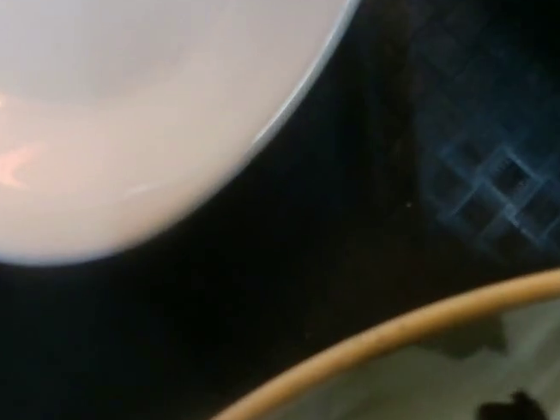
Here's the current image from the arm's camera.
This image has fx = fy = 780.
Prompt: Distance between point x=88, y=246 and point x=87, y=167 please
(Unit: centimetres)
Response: 1.8

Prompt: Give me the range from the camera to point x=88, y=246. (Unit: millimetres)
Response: 163

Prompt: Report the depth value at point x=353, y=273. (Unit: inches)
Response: 7.0

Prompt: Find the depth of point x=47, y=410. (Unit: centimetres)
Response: 18.1

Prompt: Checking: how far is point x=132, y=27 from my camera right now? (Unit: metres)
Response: 0.179

